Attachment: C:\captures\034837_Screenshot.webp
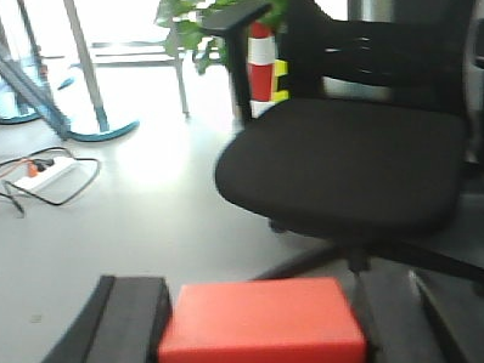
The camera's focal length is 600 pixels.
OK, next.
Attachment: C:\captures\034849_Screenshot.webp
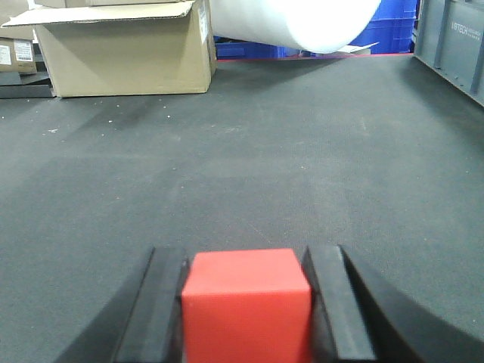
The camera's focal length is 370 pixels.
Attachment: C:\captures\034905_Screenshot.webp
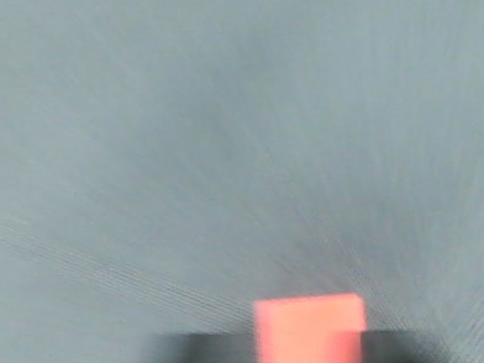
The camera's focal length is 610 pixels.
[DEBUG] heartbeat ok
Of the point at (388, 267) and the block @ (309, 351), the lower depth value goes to the block @ (309, 351).
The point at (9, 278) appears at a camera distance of 0.3 metres.
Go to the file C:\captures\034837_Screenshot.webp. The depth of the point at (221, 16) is 1.3 metres.
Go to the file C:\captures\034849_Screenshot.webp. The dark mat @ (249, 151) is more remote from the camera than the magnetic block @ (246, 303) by 0.7 metres.
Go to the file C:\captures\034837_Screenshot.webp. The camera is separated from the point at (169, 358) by 0.1 metres.
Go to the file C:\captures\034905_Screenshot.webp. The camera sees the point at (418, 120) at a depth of 0.3 metres.
